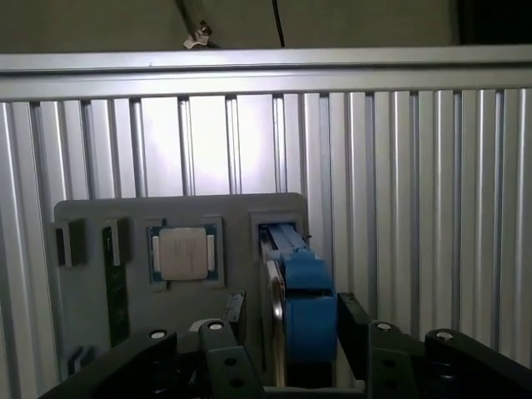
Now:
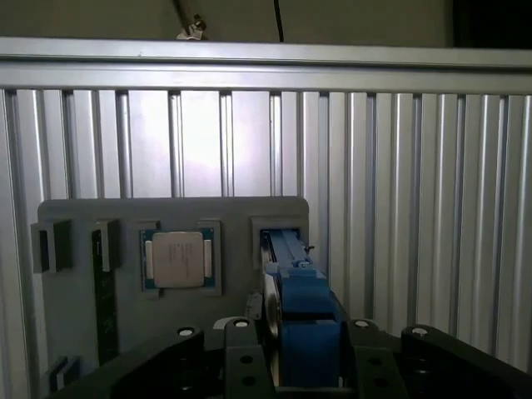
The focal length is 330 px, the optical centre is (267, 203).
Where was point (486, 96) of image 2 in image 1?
[482, 91]
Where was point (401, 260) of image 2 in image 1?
[403, 251]
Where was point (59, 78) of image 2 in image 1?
[77, 90]
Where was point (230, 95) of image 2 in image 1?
[235, 99]
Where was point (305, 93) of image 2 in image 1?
[306, 95]
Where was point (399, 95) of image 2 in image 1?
[396, 93]
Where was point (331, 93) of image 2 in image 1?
[331, 94]
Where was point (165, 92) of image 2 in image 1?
[174, 99]
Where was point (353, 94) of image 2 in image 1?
[352, 94]
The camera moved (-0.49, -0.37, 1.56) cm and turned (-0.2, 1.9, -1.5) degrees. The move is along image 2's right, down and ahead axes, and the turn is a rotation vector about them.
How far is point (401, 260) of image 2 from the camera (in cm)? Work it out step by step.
Same point in image 1: (403, 251)
Lens distortion: small
With the camera's turn undone = (403, 251) rotated by (0.2, -1.9, 1.5) degrees = (389, 253)
Disparity in x = 389 - 401 = -12 px
Pixels from centre = 389 - 267 = 122 px
Depth = (focal length · move right - pixels from centre · move ahead) / disparity = (330 · (-0.49) - 122 · 1.56) / (-12) = (-161.7 - 190.32) / (-12) = -352.02 / (-12) = 29.3 cm
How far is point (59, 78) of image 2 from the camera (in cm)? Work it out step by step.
Same point in image 1: (77, 90)
Lens distortion: small
With the camera's turn undone = (77, 90) rotated by (0.2, -1.9, 1.5) degrees = (65, 81)
Disparity in x = 65 - 59 = 6 px, too small to triangulate
Depth by eye ≈ 24.2 cm
